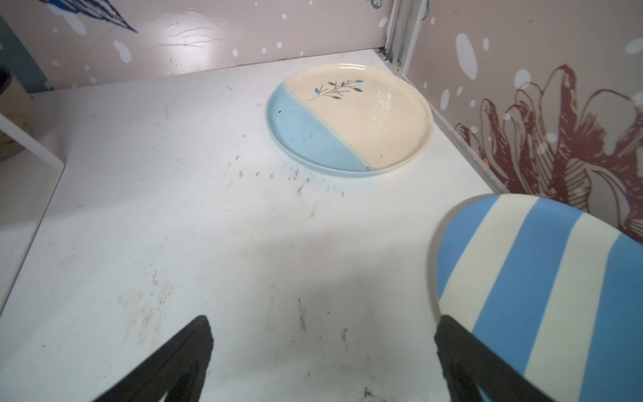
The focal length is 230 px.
Question: Does the blue-striped plate seen at 543,278 sit on the left-hand side of the gripper in this picture? Yes or no?
Answer: no

Question: How far forward of the tool tip is the blue-striped plate seen at 543,278, along the tool axis, in cm? A rough figure will do. Just the number.
Answer: 8

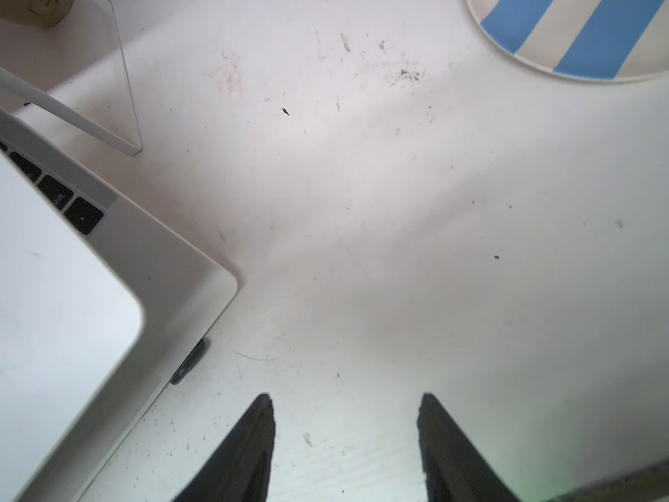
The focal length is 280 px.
Question: Does the lid seen at 29,283 sit on the left-hand side of the gripper in this picture? Yes or no?
Answer: yes

Question: How far forward of the tool tip is the lid seen at 29,283, along the tool axis, in cm? A rough figure will do. Just the number.
Answer: 3

